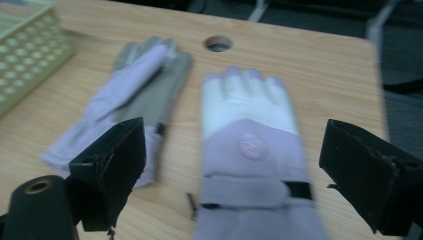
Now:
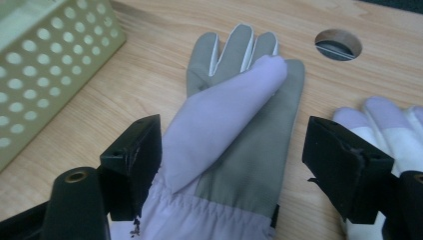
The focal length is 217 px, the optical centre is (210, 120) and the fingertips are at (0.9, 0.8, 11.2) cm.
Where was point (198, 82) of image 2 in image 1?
[118, 67]
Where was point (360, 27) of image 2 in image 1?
[233, 33]
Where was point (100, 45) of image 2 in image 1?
[54, 53]
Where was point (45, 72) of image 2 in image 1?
[13, 68]
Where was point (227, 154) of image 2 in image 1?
[133, 101]
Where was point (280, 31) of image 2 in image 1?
[182, 39]
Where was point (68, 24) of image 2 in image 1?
[29, 37]
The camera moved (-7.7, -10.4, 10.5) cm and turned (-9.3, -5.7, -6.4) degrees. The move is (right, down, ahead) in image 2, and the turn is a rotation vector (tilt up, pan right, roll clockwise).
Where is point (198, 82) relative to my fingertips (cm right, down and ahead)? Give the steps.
Same point in image 1: (118, 67)
Lens distortion: small
Corrected for the turn = (118, 67) rotated by (9.3, 5.7, 6.4) degrees = (147, 21)
Disparity in y = 21 − 82 = -61 px
Pixels from centre = 21 − 120 = -99 px
Depth = (focal length × move down − pixels from centre × move ahead) ÷ disparity = (217 × (-10.4) − (-99) × 10.5) ÷ (-61) = (-2256.8 − (-1039.5)) ÷ (-61) = -1217.3 ÷ (-61) = 20.0 cm
Right of the camera = (x − centre x) × depth ÷ focal length = (198 − 210) × 20.0 ÷ 217 = -1.1 cm
Down from the camera = (y − centre y) × depth ÷ focal length = (82 − 120) × 20.0 ÷ 217 = -3.5 cm
From the fingertips = (right, down, depth) − fingertips = (-1.1, -3.5, 20.0) − (0.9, 0.8, 11.2) = (-2.0, -4.3, 8.8) cm
Would closing now pinch that exact spot? no
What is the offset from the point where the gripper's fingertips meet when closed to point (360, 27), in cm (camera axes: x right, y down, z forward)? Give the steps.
Same point in image 1: (233, 33)
Lens distortion: small
Corrected for the turn = (233, 33) rotated by (9.3, 5.7, 6.4) degrees = (271, -8)
Disparity in x = 271 − 360 = -89 px
Pixels from centre = 271 − 210 = 61 px
Depth = (focal length × move right − pixels from centre × move ahead) ÷ disparity = (217 × (-7.7) − 61 × 10.5) ÷ (-89) = (-1670.9 − 640.5) ÷ (-89) = -2311.4 ÷ (-89) = 26.0 cm
Right of the camera ≈ 18.2 cm
Down from the camera ≈ -11.3 cm
From the fingertips = (right, down, depth) − fingertips = (18.2, -11.3, 26.0) − (0.9, 0.8, 11.2) = (17.3, -12.1, 14.8) cm
Would closing now pinch that exact spot? no
